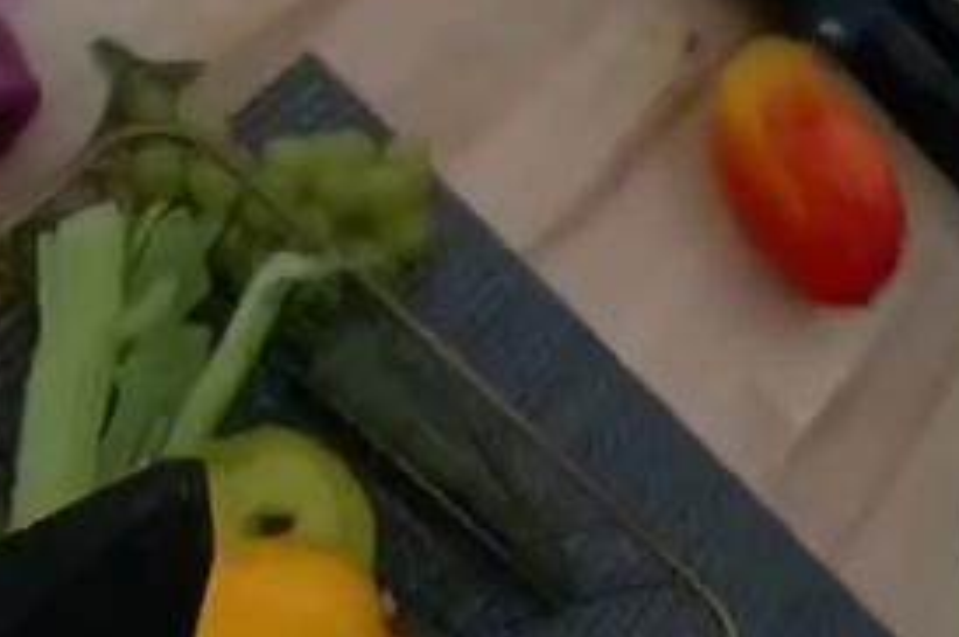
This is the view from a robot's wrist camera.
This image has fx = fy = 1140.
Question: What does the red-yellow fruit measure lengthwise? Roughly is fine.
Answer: 118 millimeters

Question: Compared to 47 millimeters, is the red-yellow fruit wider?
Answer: Yes

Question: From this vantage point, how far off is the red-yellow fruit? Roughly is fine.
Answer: 465 millimeters

